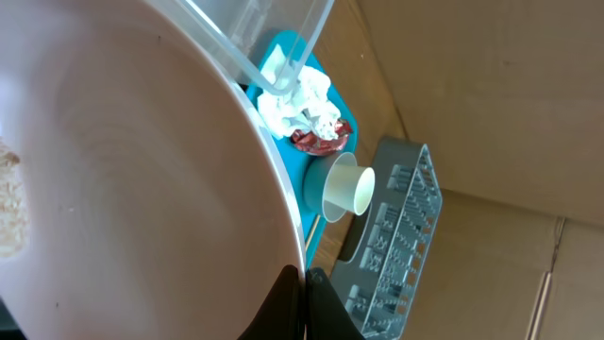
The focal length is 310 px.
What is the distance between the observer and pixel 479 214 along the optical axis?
1131 millimetres

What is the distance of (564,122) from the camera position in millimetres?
586

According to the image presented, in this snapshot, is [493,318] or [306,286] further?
[493,318]

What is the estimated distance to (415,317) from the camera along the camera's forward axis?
109.3cm

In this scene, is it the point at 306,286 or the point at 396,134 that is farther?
the point at 396,134

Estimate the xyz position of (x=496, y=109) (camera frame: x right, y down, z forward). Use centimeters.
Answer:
(40.3, -12.9, 63.2)

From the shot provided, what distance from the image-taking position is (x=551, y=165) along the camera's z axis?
0.752m

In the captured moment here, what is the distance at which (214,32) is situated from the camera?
19.4cm

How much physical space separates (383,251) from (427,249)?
479 millimetres

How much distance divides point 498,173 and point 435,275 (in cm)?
44.5

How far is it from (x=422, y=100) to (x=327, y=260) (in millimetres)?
426

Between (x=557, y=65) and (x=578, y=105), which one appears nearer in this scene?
(x=557, y=65)

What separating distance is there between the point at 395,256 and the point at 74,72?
35.36 inches

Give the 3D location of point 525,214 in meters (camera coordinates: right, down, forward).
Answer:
(0.781, 0.154, 1.068)

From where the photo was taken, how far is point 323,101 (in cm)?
46.2

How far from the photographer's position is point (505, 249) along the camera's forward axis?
41.64 inches

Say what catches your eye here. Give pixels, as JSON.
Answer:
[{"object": "plate", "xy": [142, 170]}]

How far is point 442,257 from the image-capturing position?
1133mm
